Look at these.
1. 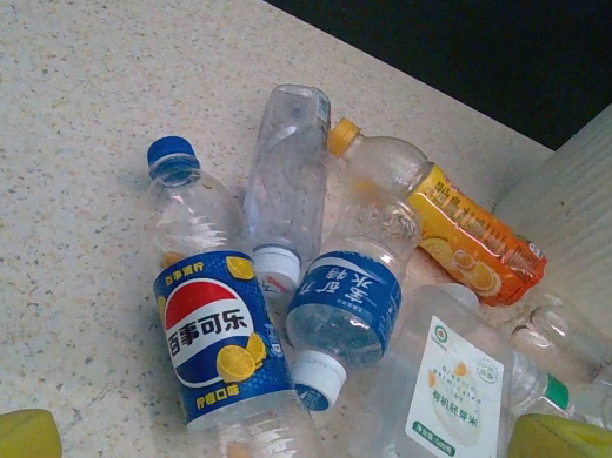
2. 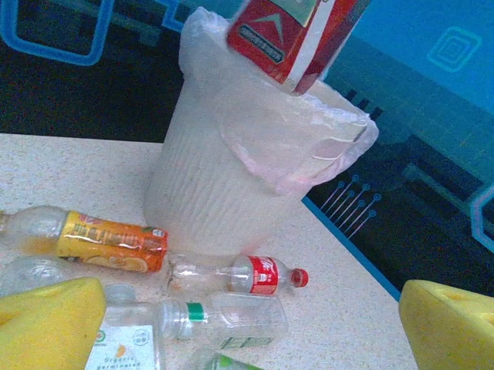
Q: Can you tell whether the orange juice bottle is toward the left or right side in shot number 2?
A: Left.
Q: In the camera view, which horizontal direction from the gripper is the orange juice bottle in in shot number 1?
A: Right.
